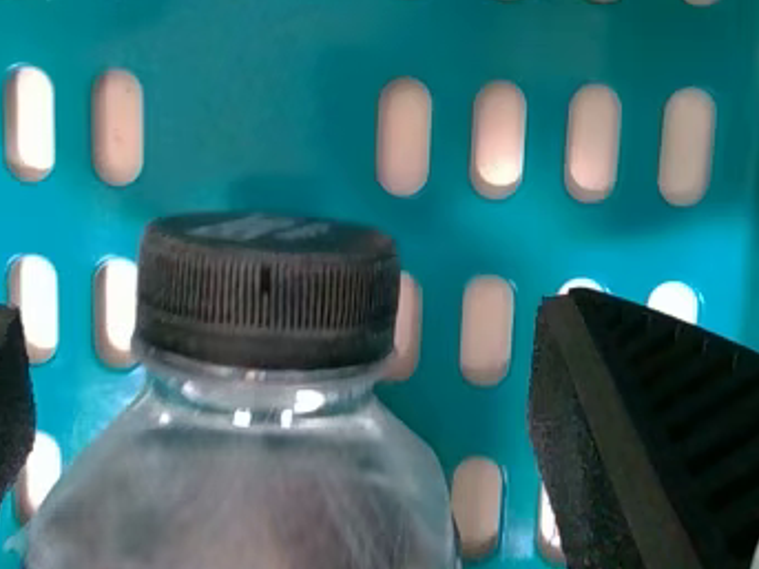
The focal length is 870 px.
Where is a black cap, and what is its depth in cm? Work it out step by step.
Location: (262, 291)
Opposite edges: (137, 279), (395, 303)
Apparent span = sqrt((395 - 137)**2 + (303 - 279)**2) = 259 px
True span ~ 3.7 cm
Distance from the camera = focal length * true span / apparent span = 870 * 3.7 / 259 = 12.4 cm
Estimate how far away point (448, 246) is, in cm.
17.0
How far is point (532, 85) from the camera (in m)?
0.164
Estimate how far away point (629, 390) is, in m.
0.098
